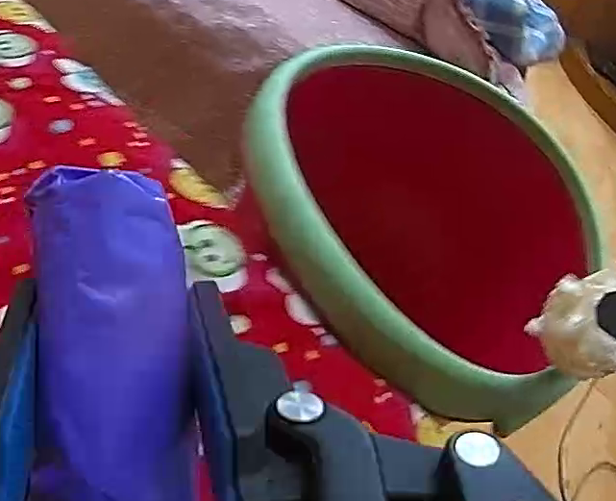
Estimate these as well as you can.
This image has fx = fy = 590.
What distance is pixel (457, 115) from the camera at?
A) 26.7 cm B) 63.4 cm C) 17.3 cm D) 41.1 cm
Answer:
D
At what distance from the camera does pixel (595, 57) appear?
A) 119.7 cm B) 223.8 cm
Answer:
B
Is pixel (79, 157) more remote from the camera than pixel (509, 280)?
A) Yes B) No
Answer:
B
hey which is further back, pixel (303, 112) or pixel (603, 97)
A) pixel (603, 97) B) pixel (303, 112)
Answer:
A
how far is pixel (603, 97) from pixel (595, 57) in real life
A) 47.6 cm B) 26.5 cm
Answer:
B
